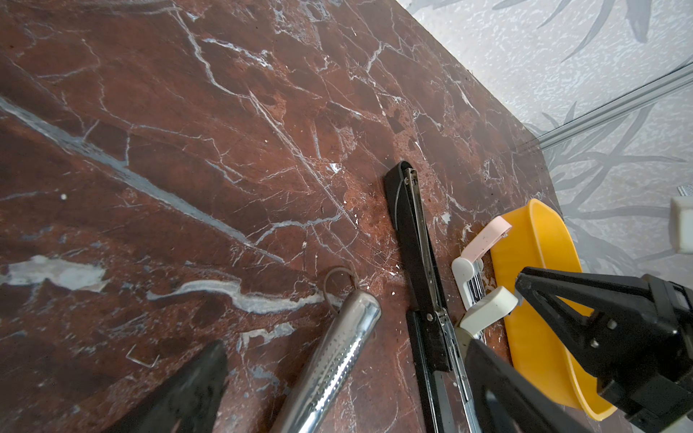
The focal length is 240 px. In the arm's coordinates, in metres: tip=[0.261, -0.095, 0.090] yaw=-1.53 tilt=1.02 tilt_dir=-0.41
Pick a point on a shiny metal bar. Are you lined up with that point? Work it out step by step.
Shiny metal bar: pixel (326, 372)
Going straight down, the gripper lands at: (269, 345)
Offset right in the image ≈ 0.025 m
Offset up in the image ≈ -0.013 m
Image right, in the arm's axes = (cos(yaw), sin(yaw)) = (cos(-1.53), sin(-1.53)) = (0.041, -0.999)
Image up, in the arm's axes = (-sin(yaw), cos(yaw)) = (0.999, 0.041)
Move = offset right × image right + offset up × image up = 0.025 × (0.041, -0.999) + (-0.013) × (0.999, 0.041) = (-0.012, -0.026) m
Target = tip + move = (0.261, -0.095) + (-0.012, -0.026) = (0.249, -0.121) m
Distance to move = √((-0.012)² + (-0.026)²) = 0.029 m
Lined up (within 0.02 m)? 0.029 ≥ 0.02, so no
